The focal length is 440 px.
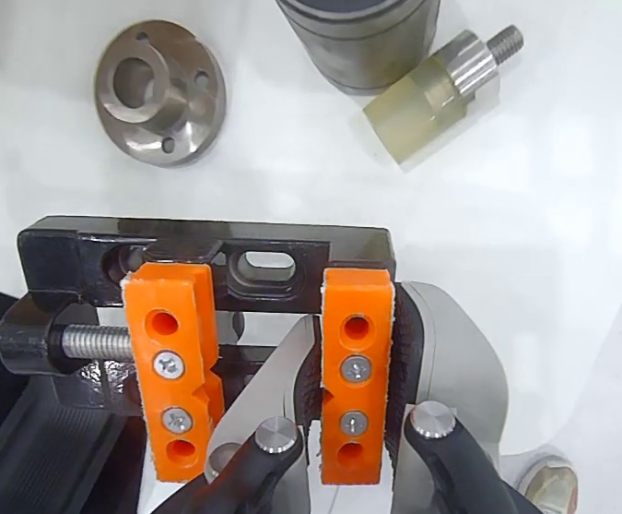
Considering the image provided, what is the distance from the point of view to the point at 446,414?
0.078 metres

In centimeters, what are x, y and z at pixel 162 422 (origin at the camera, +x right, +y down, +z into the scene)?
(-3.6, 4.1, 10.9)

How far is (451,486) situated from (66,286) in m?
0.107

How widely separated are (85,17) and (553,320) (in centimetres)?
24.5

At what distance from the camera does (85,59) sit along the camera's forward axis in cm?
21.0

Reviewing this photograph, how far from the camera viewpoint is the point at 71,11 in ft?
0.688

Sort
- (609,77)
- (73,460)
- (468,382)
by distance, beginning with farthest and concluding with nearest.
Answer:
(73,460) > (609,77) > (468,382)

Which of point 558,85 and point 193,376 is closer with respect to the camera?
point 193,376

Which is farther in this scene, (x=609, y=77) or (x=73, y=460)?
(x=73, y=460)

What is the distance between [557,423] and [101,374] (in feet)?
0.587

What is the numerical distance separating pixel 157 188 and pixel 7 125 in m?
0.082

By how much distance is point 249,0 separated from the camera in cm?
19.2

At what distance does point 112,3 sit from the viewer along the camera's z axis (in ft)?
0.672

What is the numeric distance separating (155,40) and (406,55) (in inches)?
4.08

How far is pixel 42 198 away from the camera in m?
0.221

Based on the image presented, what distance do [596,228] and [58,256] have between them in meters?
0.188

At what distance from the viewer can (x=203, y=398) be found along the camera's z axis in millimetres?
106

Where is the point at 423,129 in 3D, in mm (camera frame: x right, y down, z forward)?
(42, -46, 165)

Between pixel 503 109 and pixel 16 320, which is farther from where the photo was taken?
pixel 503 109

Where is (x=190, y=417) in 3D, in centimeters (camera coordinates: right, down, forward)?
(-2.9, 3.9, 10.7)

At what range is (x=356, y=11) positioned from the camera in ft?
0.382

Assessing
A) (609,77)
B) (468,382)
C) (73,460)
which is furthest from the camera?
(73,460)

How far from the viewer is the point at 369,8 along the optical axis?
0.380 ft
